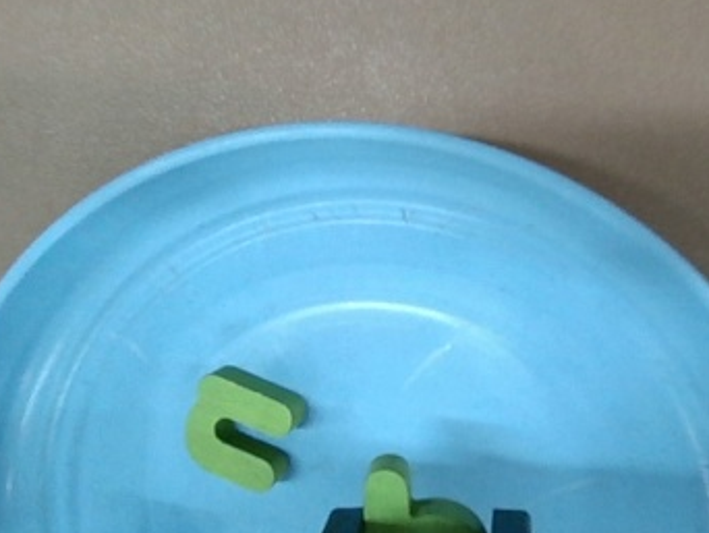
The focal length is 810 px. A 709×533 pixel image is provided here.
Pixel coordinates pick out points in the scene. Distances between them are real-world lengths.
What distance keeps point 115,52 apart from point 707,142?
0.136 metres

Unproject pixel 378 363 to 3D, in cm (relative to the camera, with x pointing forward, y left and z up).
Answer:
(18.5, -0.6, -2.2)

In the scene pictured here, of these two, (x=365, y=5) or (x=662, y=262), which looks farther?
(x=365, y=5)

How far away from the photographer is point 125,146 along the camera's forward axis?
0.199 meters

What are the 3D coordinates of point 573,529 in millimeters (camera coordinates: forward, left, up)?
(178, -50, -61)

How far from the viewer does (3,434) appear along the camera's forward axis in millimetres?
200

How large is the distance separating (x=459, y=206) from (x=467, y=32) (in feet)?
0.127

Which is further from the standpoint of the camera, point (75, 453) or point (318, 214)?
point (75, 453)

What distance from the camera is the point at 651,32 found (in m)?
0.162

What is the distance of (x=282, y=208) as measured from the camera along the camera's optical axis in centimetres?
17.9

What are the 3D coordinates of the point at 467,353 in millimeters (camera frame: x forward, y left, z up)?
(179, -26, -20)

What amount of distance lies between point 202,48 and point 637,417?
0.128m

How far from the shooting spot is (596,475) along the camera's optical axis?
17.5 centimetres

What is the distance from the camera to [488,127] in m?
0.174

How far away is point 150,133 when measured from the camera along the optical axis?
197 mm

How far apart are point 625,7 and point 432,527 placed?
0.370 ft

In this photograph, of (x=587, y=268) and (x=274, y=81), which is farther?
(x=274, y=81)

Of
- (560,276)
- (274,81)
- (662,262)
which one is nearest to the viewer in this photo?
(662,262)

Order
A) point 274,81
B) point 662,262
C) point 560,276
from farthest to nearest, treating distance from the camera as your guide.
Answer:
point 274,81 > point 560,276 > point 662,262

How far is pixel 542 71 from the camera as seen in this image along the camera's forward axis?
0.556ft

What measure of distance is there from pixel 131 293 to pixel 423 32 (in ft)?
0.290

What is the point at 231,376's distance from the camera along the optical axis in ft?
0.625

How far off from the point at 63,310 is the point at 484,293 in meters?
0.095
